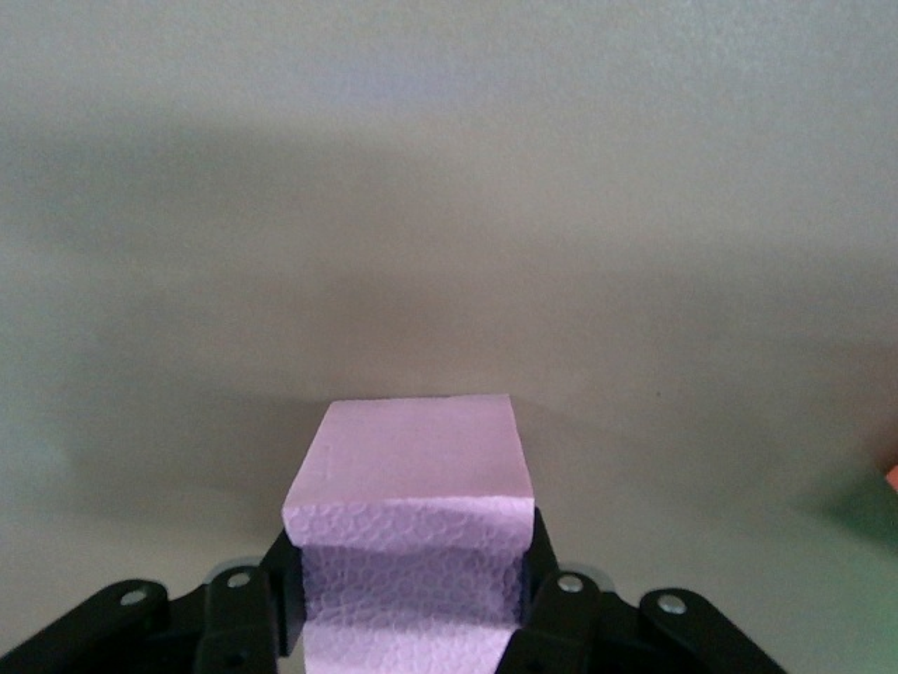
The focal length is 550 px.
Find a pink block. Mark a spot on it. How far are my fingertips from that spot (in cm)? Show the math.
Where the fingertips would meet: at (419, 548), depth ≈ 16.4 cm
Pink block: at (410, 501), depth ≈ 12.4 cm
Forward = object depth - fingertip depth = 12.4 - 16.4 = -4.0 cm
Right of the fingertips ≈ 0.1 cm
Down from the fingertips ≈ -2.6 cm
Total distance = sqrt(forward^2 + right^2 + down^2) = sqrt((-4.0)^2 + 0.1^2 + (-2.6)^2) = 4.8 cm
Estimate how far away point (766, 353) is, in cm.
16.7
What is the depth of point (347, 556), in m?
0.13
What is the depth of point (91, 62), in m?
0.14
